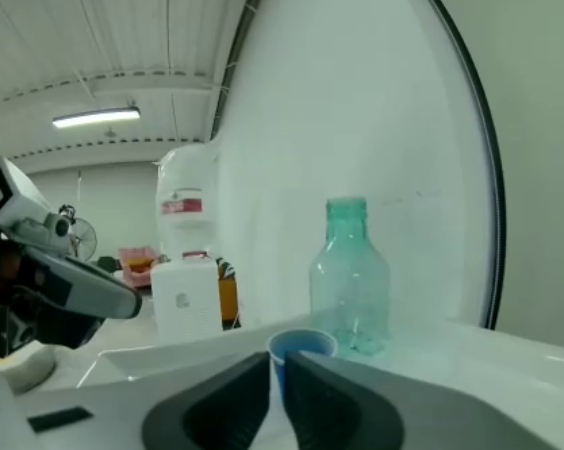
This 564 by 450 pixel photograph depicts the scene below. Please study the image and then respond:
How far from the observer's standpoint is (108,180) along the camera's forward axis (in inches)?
131.42

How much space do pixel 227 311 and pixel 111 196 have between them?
11.623ft

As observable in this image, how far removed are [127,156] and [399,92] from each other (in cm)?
460.1

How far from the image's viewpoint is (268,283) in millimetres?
1023

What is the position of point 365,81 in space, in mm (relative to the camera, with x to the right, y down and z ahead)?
(186, -323, 399)

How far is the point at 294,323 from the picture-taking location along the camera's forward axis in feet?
1.185

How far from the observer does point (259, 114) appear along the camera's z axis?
3.698 ft

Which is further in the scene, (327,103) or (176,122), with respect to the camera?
(176,122)

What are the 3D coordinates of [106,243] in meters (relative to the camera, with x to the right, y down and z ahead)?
(-3.504, 0.292, 3.286)

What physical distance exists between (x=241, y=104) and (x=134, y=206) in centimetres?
327.3

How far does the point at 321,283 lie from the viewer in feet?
0.995

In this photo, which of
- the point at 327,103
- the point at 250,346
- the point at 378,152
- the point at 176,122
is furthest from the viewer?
the point at 176,122

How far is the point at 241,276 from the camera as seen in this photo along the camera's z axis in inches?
65.44

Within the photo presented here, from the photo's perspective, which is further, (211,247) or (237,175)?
(237,175)

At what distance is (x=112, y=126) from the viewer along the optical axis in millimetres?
2738

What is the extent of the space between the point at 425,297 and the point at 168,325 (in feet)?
2.886

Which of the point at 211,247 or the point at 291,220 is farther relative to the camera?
the point at 211,247

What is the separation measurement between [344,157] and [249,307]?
1299 millimetres

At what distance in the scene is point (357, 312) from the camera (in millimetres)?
258

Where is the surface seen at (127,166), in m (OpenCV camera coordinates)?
(-3.066, -1.246, 3.480)

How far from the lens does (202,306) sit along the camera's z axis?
772 mm

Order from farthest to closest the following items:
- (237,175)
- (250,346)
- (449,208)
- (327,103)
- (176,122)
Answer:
(176,122) > (237,175) > (327,103) > (250,346) > (449,208)

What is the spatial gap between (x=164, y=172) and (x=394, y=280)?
91.3 centimetres
